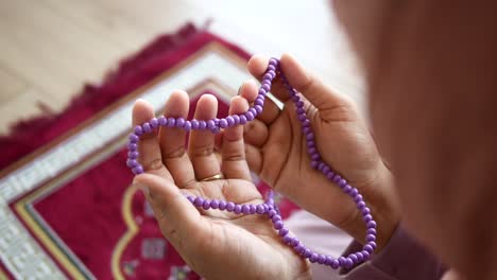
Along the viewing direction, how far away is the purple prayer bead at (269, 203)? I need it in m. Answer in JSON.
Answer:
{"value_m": 0.554}
